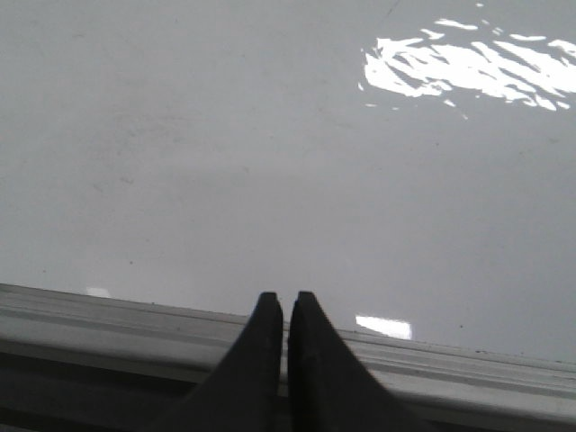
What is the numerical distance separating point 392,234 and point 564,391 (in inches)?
3.21

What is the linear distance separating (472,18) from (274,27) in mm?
84

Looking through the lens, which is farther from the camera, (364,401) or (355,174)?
(355,174)

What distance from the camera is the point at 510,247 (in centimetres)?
17.2

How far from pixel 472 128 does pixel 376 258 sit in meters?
0.066

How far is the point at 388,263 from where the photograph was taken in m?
0.176

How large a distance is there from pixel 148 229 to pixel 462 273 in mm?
128

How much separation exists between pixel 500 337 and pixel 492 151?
0.235 ft

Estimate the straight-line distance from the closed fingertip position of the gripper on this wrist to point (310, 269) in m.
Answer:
0.063

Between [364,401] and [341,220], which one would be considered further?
[341,220]

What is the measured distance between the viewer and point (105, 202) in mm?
192

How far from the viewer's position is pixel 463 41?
187mm

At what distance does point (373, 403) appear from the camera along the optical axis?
0.224 ft

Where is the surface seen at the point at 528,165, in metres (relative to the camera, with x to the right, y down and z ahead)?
(0.095, -0.013, 0.176)

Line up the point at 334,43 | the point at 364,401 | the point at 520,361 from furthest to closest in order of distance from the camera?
the point at 334,43, the point at 520,361, the point at 364,401

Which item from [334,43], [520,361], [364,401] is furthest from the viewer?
[334,43]

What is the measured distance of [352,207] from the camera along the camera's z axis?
18.1cm

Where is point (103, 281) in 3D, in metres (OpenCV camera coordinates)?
(-0.077, 0.035, 0.186)

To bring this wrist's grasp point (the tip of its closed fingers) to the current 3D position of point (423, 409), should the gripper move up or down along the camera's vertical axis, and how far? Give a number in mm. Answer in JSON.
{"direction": "down", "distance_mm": 43}

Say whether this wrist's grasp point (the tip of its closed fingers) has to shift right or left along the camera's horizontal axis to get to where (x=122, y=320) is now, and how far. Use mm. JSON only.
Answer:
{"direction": "left", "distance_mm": 63}

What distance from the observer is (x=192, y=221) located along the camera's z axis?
18.6 centimetres

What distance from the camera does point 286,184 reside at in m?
0.185

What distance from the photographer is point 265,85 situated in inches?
7.58

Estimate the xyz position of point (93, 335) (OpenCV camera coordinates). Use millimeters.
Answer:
(-72, 51, 165)

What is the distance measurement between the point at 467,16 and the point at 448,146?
0.057m

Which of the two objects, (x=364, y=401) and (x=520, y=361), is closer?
(x=364, y=401)

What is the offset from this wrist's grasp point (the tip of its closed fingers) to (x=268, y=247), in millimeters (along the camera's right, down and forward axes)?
(-8, -13, 65)
